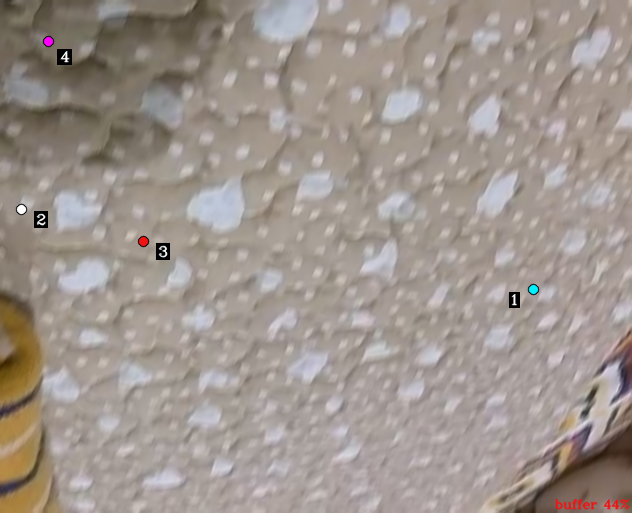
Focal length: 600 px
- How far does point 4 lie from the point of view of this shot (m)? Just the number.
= 0.116
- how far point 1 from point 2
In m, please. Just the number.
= 0.211
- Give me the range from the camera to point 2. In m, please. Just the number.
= 0.145
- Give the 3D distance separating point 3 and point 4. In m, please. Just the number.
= 0.067
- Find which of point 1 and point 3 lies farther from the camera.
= point 1
